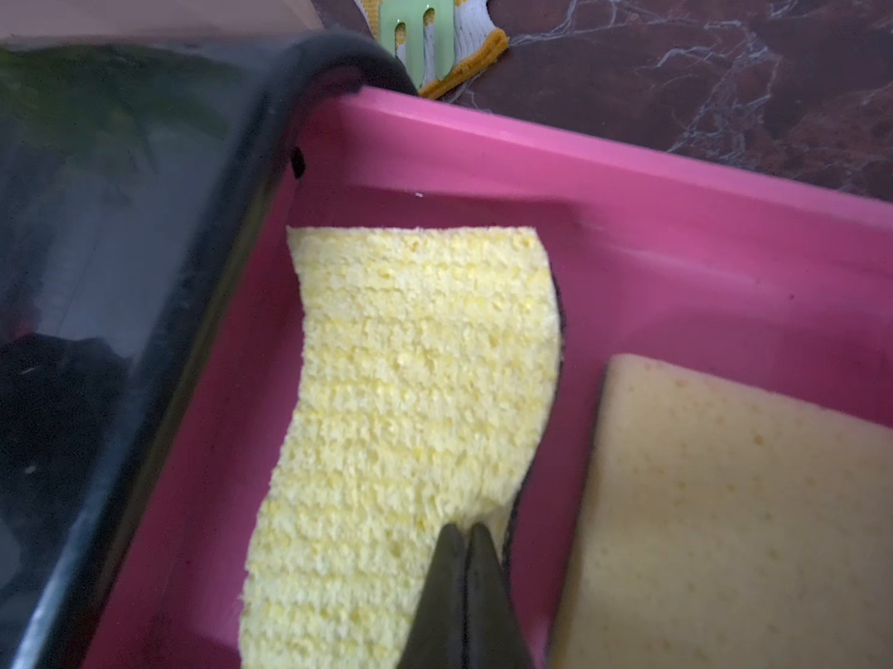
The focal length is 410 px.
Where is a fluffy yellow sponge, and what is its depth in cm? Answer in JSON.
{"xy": [420, 369], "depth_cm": 10.0}
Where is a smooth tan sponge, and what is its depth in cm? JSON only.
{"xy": [742, 508], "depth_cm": 9.0}
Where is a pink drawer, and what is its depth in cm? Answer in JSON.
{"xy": [710, 244], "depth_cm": 11.0}
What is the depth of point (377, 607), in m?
0.09
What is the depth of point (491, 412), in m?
0.10
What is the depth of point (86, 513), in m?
0.07
